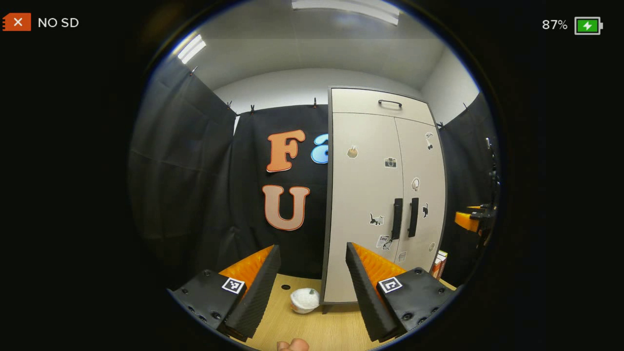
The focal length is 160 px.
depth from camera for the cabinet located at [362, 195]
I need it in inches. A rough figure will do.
It's 19 in away.
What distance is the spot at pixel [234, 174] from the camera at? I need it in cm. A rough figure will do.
About 124 cm from the camera.
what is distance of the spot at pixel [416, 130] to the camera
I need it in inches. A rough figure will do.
The spot at pixel [416, 130] sits about 18 in away.
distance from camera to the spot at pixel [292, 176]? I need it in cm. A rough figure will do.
Depth: 105 cm.
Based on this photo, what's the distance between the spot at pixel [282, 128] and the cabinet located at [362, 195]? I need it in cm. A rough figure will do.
About 93 cm apart.
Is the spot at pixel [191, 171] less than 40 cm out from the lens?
no
